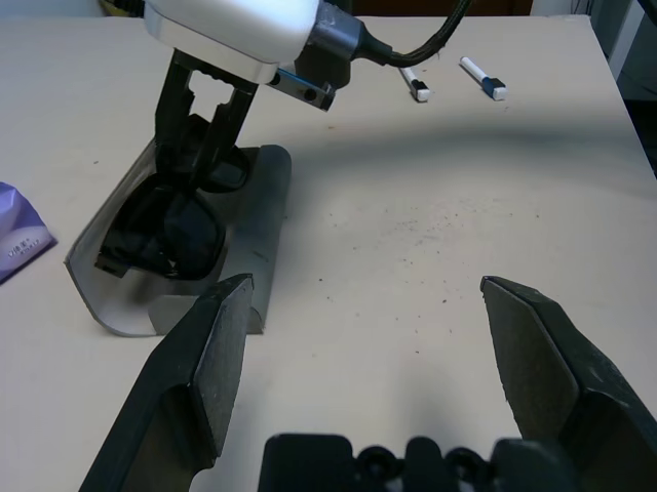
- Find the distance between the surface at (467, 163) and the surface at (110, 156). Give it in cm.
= 30.4
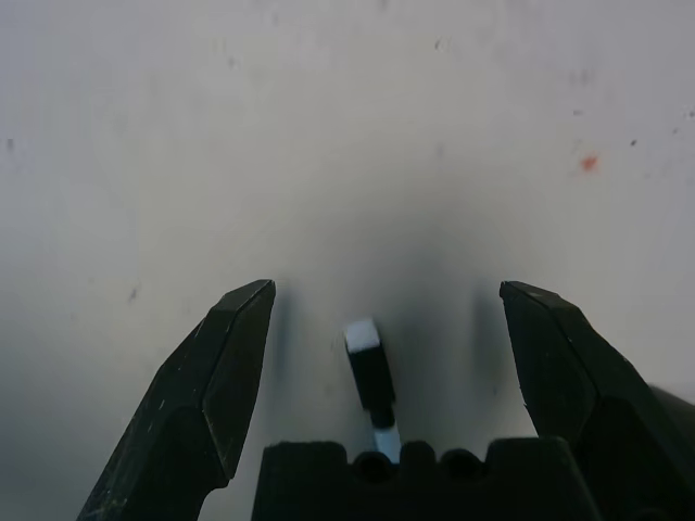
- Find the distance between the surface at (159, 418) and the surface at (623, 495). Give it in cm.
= 7.7
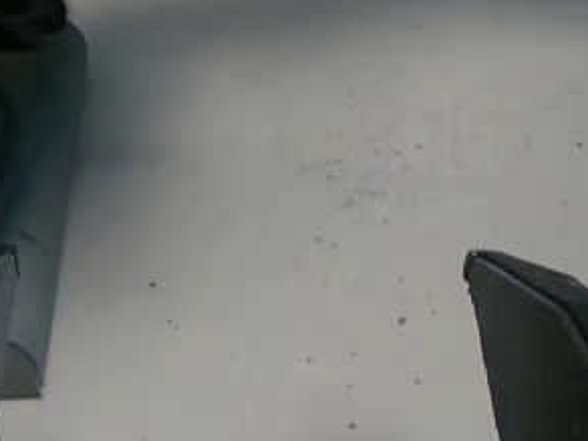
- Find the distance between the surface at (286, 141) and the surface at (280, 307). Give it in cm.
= 7.1
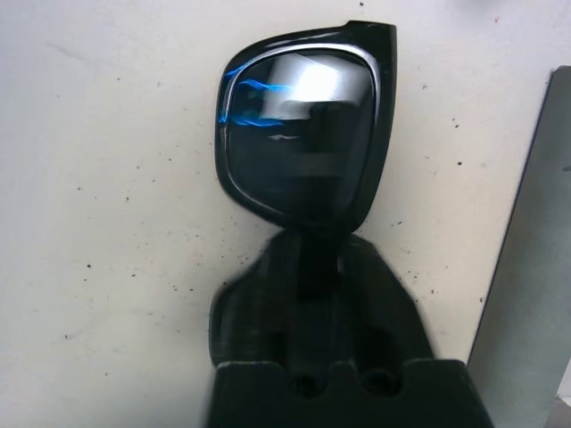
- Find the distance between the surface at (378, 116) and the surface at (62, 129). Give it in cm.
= 10.2
